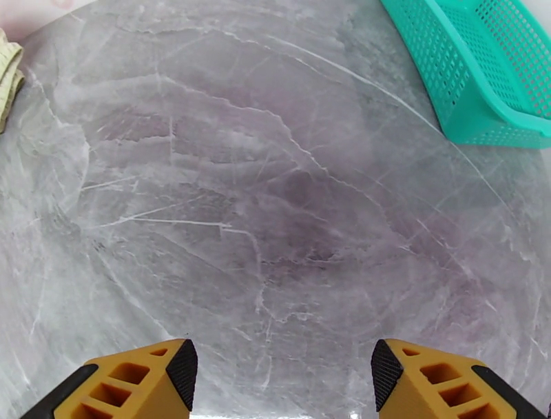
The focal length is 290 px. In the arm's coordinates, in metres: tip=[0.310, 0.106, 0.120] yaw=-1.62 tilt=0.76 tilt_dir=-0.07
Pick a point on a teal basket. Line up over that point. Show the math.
Teal basket: pixel (481, 53)
Spot straight below the gripper: (284, 323)
Error right in the picture ≈ 0.287 m
Error up in the picture ≈ 0.318 m
Picture right, in the arm's axes = (cos(yaw), sin(yaw)) = (cos(-1.62), sin(-1.62)) = (-0.049, -0.999)
Picture up, in the arm's axes = (-sin(yaw), cos(yaw)) = (0.999, -0.049)
Move = error right * picture right + error up * picture up = 0.287 * (-0.049, -0.999) + 0.318 * (0.999, -0.049) = (0.304, -0.302) m
New position = tip + move = (0.310, 0.106) + (0.304, -0.302) = (0.614, -0.196) m
Length of the move = sqrt(0.304^2 + (-0.302)^2) = 0.429 m
Lined up before the move (within 0.02 m)? 0.429 >= 0.02, so no
